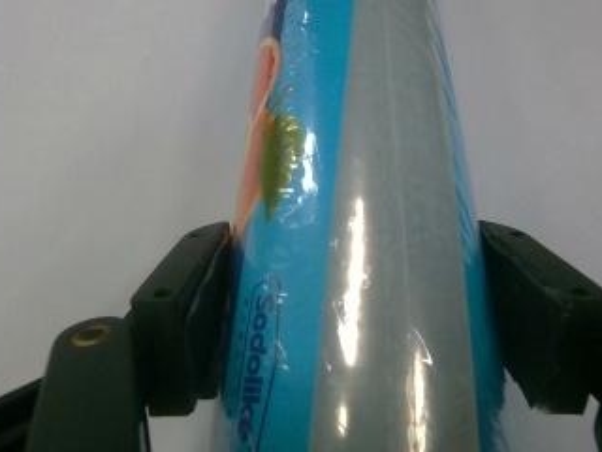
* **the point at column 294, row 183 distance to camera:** 7.9 cm
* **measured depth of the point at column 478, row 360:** 7.1 cm
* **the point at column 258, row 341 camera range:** 7.1 cm
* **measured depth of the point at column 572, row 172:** 14.8 cm
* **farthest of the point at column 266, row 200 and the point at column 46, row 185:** The point at column 46, row 185
